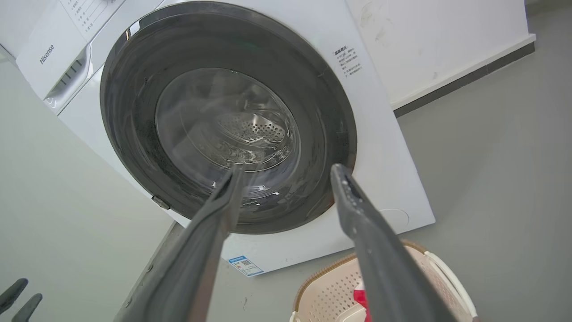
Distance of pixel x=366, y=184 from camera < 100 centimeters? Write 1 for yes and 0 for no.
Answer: 1
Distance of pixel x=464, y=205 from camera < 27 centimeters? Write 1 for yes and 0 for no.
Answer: 0
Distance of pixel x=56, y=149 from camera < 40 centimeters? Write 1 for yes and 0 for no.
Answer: 0
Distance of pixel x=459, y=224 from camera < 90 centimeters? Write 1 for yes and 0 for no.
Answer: 1
